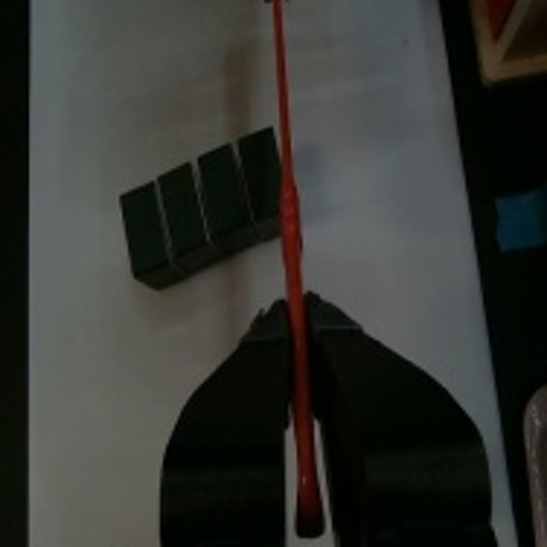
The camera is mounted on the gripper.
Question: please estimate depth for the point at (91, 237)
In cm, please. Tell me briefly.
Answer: Along the camera's viewing axis, the point at (91, 237) is 29.3 centimeters out.

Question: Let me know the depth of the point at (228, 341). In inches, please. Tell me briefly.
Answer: The distance between the lens and the point at (228, 341) is 10.7 inches.

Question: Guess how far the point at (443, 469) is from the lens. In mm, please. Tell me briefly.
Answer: Seen from the camera, the point at (443, 469) lies at a depth of 71 millimeters.

